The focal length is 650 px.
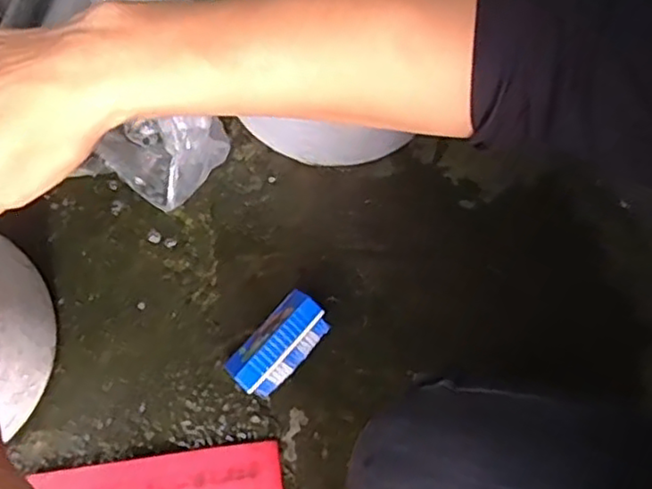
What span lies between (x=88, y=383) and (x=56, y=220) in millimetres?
180

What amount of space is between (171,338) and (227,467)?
145mm

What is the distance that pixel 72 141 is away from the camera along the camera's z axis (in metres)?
0.267

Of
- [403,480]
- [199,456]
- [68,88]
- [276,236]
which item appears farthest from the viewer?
[276,236]

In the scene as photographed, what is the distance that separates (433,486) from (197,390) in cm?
40.0

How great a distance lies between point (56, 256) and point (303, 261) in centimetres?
26.7

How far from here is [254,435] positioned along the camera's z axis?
660 mm

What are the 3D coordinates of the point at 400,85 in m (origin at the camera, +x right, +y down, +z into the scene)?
(0.031, -0.066, 0.270)

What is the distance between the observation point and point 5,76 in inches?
10.19

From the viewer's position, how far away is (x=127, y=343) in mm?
681

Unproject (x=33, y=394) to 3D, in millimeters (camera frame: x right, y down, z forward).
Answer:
(-281, 144, 618)

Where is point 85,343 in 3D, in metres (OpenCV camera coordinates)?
(-0.254, 0.104, 0.678)

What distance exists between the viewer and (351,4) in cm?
26.5

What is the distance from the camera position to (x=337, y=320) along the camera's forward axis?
0.694 m

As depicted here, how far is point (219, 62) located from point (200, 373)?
47.6 centimetres

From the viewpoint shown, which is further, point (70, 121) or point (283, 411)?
point (283, 411)

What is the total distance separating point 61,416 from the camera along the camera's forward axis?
2.155 ft

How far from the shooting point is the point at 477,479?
32.0 centimetres

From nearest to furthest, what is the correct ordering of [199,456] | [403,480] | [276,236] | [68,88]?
[68,88], [403,480], [199,456], [276,236]

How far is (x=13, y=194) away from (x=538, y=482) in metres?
0.285

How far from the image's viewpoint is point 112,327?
0.682 m

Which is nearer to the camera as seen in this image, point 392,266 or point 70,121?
point 70,121

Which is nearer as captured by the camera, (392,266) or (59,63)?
(59,63)
